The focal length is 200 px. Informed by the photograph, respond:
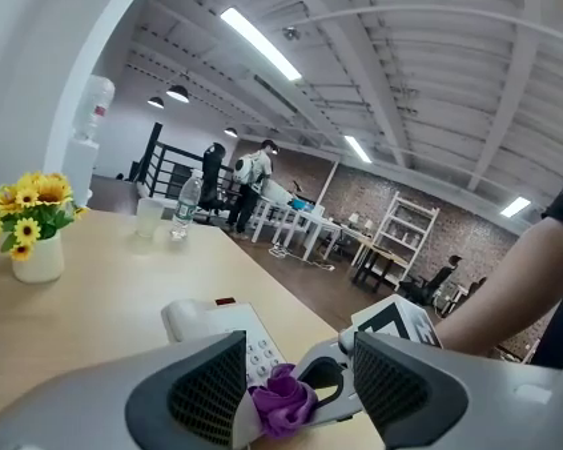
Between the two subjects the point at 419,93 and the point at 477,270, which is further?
the point at 477,270

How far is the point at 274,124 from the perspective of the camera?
5.150m

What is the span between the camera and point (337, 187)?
5.196 metres

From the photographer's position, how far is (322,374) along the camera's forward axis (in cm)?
21.8

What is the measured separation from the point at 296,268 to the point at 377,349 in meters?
3.117

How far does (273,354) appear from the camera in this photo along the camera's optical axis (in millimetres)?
287

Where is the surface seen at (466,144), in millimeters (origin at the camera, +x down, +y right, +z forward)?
(-1412, 3018, 2469)

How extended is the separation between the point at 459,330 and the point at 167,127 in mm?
6468

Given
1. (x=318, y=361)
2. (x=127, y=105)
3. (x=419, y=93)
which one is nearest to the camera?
(x=318, y=361)

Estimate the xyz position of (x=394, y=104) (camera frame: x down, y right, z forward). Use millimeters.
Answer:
(-1906, 1708, 2616)

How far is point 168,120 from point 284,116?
10.306ft

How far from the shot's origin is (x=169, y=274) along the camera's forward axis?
1.459 ft

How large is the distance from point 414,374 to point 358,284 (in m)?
3.862

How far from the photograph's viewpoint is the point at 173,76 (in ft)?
13.768

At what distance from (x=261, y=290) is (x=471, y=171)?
4664 millimetres

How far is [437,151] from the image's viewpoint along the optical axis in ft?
10.498

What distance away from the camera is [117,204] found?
271.9 cm

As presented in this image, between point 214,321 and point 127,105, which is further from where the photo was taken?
point 127,105

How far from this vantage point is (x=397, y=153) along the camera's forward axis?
3.880 m

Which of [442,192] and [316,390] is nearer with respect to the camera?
[316,390]

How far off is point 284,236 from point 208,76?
392.4 cm

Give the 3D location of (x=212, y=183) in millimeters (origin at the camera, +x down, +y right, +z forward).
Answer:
(-543, -886, 2515)

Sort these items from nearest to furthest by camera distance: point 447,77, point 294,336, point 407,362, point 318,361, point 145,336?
point 407,362 → point 318,361 → point 145,336 → point 294,336 → point 447,77
